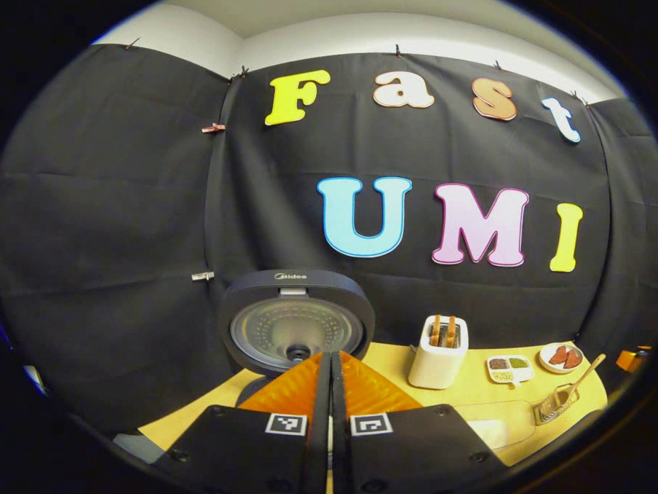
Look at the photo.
Input: Need depth of the dark round rice cooker at (296, 322) from the camera. I need it in centimeters. A rough figure will do. Say it as you would aloud.
Output: Thirty-three centimetres.
Input: How far away from the viewer does point (231, 108) sit in centimeters? A rough figure will do. Say it as you would aloud.
Output: Ninety-three centimetres.
Input: Work out how far point (214, 90) is from the camera's viewpoint. I need it in centimeters. A rough figure will do. Say it as you would aloud.
Output: Eighty-two centimetres.
Input: Tell me how much more distant point (356, 105) is than point (378, 379). I need it in centimeters. A rough figure will do. Say it as you would aloud.
Output: Sixty-six centimetres.
